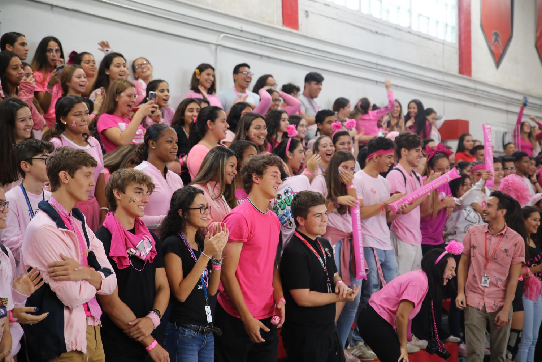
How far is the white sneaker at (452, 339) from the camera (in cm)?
561.7
